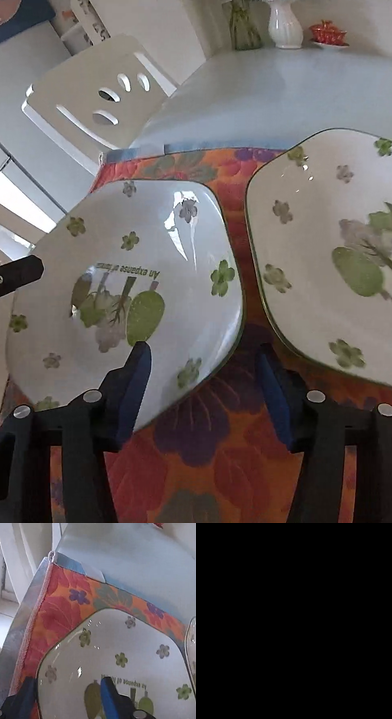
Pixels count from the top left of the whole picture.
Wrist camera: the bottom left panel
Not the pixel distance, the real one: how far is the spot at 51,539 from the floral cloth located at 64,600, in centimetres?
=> 38.2 cm
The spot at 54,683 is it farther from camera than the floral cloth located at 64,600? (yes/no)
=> No
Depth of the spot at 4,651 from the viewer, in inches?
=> 5.6 in
